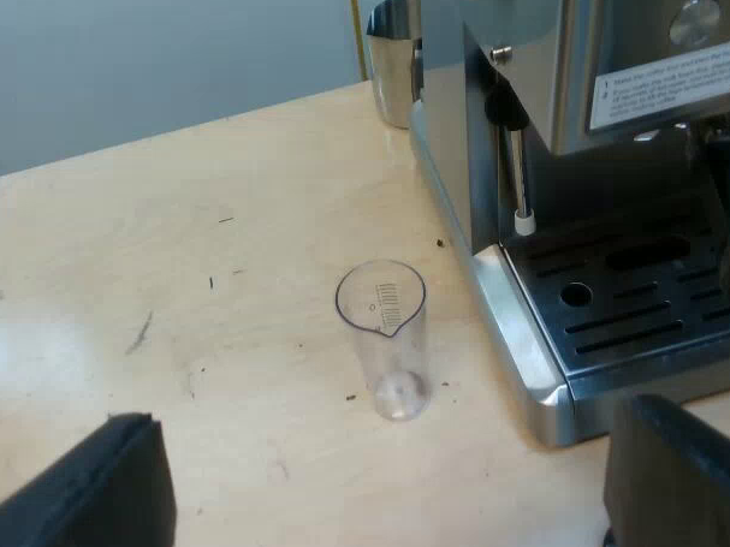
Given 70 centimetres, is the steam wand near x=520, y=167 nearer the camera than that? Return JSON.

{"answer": true}

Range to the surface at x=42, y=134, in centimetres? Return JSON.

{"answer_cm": 106.1}

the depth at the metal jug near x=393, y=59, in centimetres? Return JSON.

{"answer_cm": 61.2}

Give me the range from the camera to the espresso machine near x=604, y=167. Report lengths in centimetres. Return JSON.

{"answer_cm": 45.1}

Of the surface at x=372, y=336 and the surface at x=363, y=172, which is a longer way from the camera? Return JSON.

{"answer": "surface at x=363, y=172"}

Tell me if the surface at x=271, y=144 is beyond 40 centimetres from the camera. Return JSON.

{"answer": true}

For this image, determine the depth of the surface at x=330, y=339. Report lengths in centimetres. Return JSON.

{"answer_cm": 52.4}

